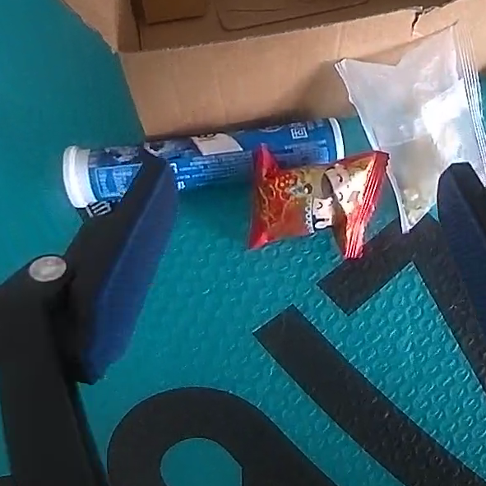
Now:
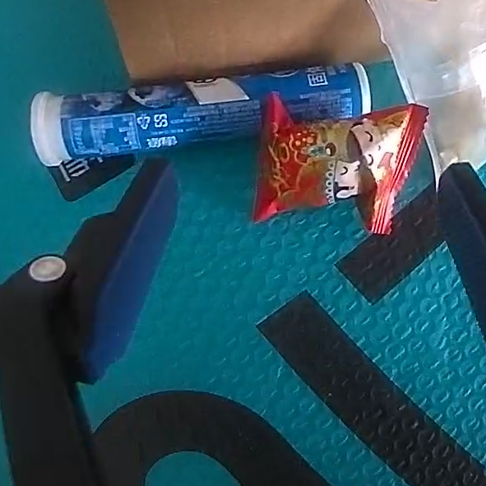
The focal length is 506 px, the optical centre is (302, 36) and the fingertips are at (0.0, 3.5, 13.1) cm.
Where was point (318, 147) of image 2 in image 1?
[298, 187]
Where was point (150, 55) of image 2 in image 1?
[161, 116]
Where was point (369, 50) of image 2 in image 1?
[341, 108]
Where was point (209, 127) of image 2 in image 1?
[211, 173]
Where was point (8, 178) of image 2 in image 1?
[41, 218]
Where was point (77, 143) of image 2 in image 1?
[102, 188]
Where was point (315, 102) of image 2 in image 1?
[297, 151]
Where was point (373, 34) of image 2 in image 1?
[343, 96]
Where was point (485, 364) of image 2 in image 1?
[446, 364]
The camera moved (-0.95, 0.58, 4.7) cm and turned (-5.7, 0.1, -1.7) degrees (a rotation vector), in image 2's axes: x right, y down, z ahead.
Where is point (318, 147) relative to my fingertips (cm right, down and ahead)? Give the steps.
Match in image 1: (298, 187)
Lens distortion: small
Without the rotation = (298, 187) rotated by (5.7, -0.1, 1.7) degrees = (294, 133)
Parallax in x = 294 - 318 = -24 px
Pixels from centre = 294 - 302 = -8 px
Depth = (focal length * move right - pixels from centre * move ahead) / parallax = (506 * (-0.95) - (-8) * 4.7) / (-24) = (-480.7 - (-37.6)) / (-24) = -443.1 / (-24) = 18.5 cm
Right of the camera = (x - centre x) * depth / focal length = (318 - 302) * 18.5 / 506 = 0.6 cm
Down from the camera = (y - centre y) * depth / focal length = (147 - 36) * 18.5 / 506 = 4.1 cm
Offset = (right, down, depth) - fingertips = (0.6, 4.1, 18.5) - (0.0, 3.5, 13.1) = (0.6, 0.6, 5.4) cm
Between the fingers? no
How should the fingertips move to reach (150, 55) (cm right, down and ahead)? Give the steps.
Match in image 1: (161, 116)
Lens distortion: too large to triangulate
Depth: about 20.2 cm
Right of the camera = (x - centre x) * depth / focal length = (150 - 302) * 20.2 / 506 = -6.1 cm
Down from the camera = (y - centre y) * depth / focal length = (55 - 36) * 20.2 / 506 = 0.8 cm
Offset = (right, down, depth) - fingertips = (-6.1, 0.8, 20.2) - (0.0, 3.5, 13.1) = (-6.1, -2.7, 7.1) cm
Between the fingers? no
